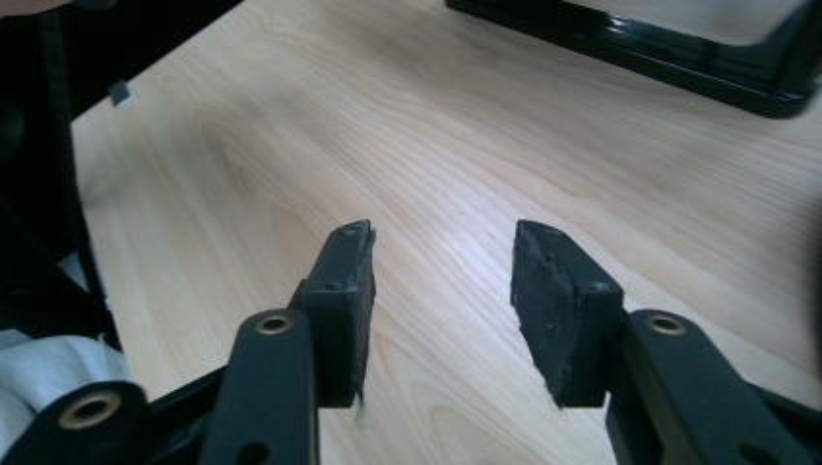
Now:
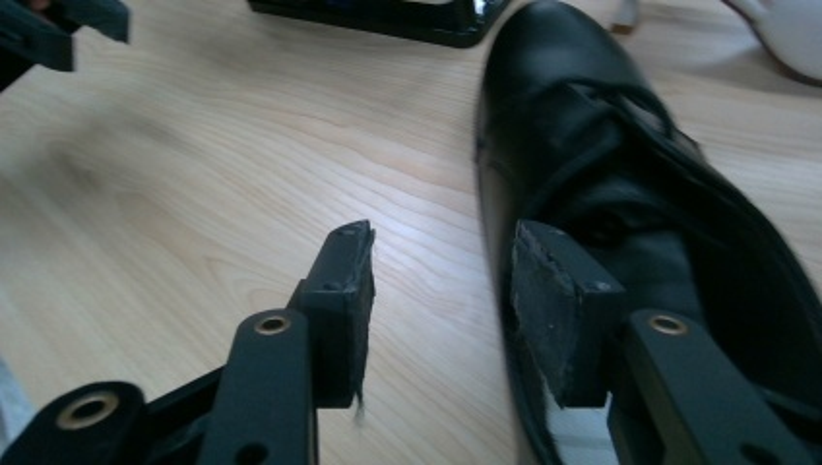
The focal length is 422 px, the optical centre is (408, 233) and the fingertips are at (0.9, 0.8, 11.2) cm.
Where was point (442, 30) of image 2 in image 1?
[737, 85]
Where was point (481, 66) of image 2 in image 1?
[807, 153]
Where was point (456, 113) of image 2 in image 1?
[763, 221]
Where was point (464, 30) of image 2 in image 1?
[780, 93]
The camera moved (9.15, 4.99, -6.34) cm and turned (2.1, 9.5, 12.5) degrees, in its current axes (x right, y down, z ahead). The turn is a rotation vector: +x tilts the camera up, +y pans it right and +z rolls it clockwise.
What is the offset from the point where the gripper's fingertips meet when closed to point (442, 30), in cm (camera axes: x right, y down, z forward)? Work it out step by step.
Same point in image 1: (737, 85)
Lens distortion: small
Corrected for the turn = (737, 85) rotated by (-2.1, -9.5, -12.5) degrees = (601, 63)
Shift in x = 601 − 442 = 159 px
Pixels from centre = 601 − 408 = 193 px
Depth = (focal length × move right − pixels from centre × move ahead) ÷ shift = (422 × 9.15 − 193 × (-6.34)) ÷ 159 = (3861.3 − (-1223.62)) ÷ 159 = 5084.92 ÷ 159 = 32.0 cm
Right of the camera ≈ 2.6 cm
Down from the camera ≈ -15.5 cm
From the fingertips = (right, down, depth) − fingertips = (2.6, -15.5, 32.0) − (0.9, 0.8, 11.2) = (1.7, -16.3, 20.8) cm
Between the fingers? no
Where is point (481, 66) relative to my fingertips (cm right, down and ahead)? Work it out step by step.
Same point in image 1: (807, 153)
Lens distortion: small
Corrected for the turn = (807, 153) rotated by (-2.1, -9.5, -12.5) degrees = (669, 111)
Shift in x = 669 − 481 = 188 px
Pixels from centre = 669 − 408 = 261 px
Depth = (focal length × move right − pixels from centre × move ahead) ÷ shift = (422 × 9.15 − 261 × (-6.34)) ÷ 188 = (3861.3 − (-1654.74)) ÷ 188 = 5516.04 ÷ 188 = 29.3 cm
Right of the camera = (x − centre x) × depth ÷ focal length = (481 − 408) × 29.3 ÷ 422 = 5.1 cm
Down from the camera = (y − centre y) × depth ÷ focal length = (66 − 233) × 29.3 ÷ 422 = -11.6 cm
From the fingertips = (right, down, depth) − fingertips = (5.1, -11.6, 29.3) − (0.9, 0.8, 11.2) = (4.2, -12.4, 18.1) cm
Between the fingers? no
